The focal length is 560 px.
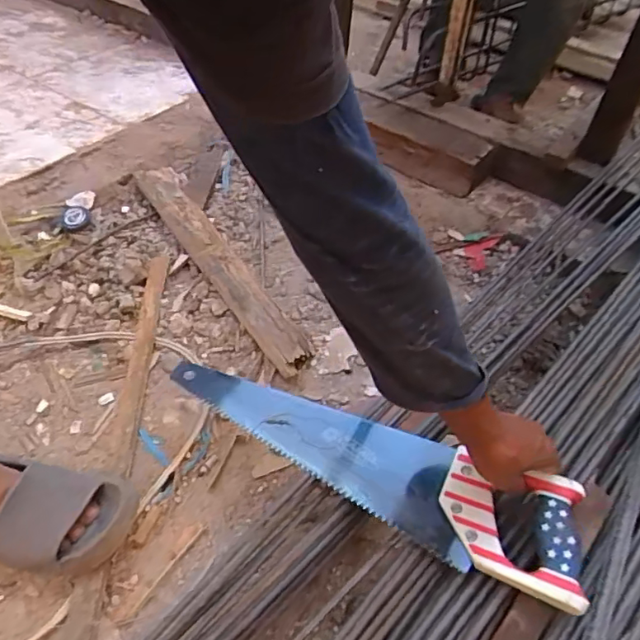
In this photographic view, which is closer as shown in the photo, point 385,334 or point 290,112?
point 290,112

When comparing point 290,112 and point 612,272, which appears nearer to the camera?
point 290,112

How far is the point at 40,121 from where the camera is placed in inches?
51.27

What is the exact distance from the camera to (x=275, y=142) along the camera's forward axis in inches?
12.27

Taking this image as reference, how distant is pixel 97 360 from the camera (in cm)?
90.1

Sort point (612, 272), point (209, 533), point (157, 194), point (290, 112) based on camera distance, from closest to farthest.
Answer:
1. point (290, 112)
2. point (209, 533)
3. point (612, 272)
4. point (157, 194)

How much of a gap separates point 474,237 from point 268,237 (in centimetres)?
41.8

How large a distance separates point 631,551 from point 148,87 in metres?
1.430

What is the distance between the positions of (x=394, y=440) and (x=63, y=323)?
614mm

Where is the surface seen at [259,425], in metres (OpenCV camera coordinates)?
(-0.076, 0.131, 0.696)

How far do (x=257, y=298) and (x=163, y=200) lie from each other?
34.2 centimetres

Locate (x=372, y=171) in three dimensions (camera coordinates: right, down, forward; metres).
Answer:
(0.031, -0.088, 0.333)

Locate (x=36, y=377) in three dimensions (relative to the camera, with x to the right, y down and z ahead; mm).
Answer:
(-442, 89, 870)

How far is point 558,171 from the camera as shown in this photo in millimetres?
1179

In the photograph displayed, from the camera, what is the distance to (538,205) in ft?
3.782

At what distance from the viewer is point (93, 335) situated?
0.934 m

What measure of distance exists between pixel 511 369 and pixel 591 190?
17.66 inches

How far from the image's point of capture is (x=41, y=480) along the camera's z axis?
68.4 cm

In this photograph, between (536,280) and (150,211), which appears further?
(150,211)

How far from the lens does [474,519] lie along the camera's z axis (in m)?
0.561

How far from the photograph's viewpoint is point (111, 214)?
1.148m

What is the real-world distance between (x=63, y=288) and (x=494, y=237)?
821 mm

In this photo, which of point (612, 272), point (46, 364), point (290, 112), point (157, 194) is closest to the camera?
point (290, 112)
